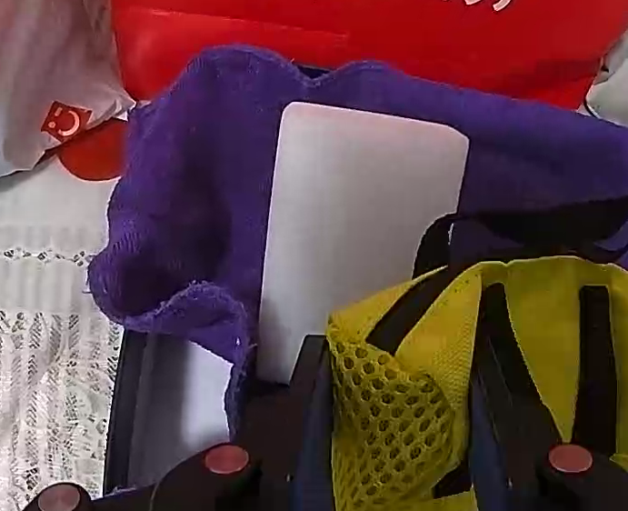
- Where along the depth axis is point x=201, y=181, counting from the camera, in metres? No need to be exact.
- 0.20 metres.
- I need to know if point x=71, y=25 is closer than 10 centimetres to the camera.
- No.
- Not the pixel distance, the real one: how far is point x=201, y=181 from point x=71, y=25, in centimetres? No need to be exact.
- 10 centimetres.
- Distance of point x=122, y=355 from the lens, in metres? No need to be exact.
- 0.16 metres.
